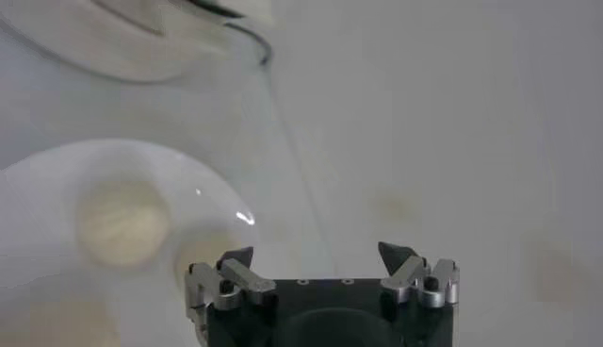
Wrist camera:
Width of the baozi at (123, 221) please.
8.5 centimeters

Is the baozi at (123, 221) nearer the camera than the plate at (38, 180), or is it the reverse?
The plate

